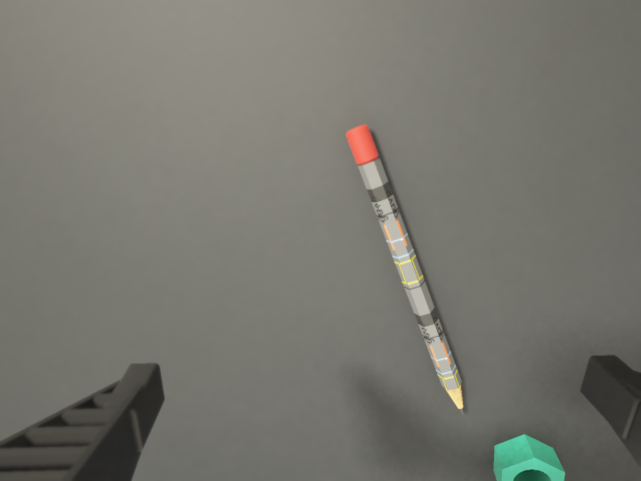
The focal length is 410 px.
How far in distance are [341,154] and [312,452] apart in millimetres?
153

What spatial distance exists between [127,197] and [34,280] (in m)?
0.072

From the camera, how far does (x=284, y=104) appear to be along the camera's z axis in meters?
0.158

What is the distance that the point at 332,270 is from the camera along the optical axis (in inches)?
6.96

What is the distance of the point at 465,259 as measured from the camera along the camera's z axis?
167mm

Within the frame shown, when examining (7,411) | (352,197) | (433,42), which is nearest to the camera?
(433,42)

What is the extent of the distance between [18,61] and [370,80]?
0.474 feet

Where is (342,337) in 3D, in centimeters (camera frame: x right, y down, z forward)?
(1.0, 4.4, 18.7)

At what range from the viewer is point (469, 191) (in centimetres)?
15.8

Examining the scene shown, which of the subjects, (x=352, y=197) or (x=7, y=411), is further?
(x=7, y=411)

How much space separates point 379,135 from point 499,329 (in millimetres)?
97

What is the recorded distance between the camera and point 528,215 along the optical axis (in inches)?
6.20

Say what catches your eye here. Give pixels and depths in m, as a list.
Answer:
- pencil [405,259]: 0.162 m
- nut [526,458]: 0.178 m

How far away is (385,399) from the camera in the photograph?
194mm

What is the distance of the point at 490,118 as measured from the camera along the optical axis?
0.149m

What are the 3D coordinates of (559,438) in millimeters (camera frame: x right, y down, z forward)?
(110, 91, 187)

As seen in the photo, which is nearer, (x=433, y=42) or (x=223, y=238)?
(x=433, y=42)

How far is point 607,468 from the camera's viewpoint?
18.9 centimetres
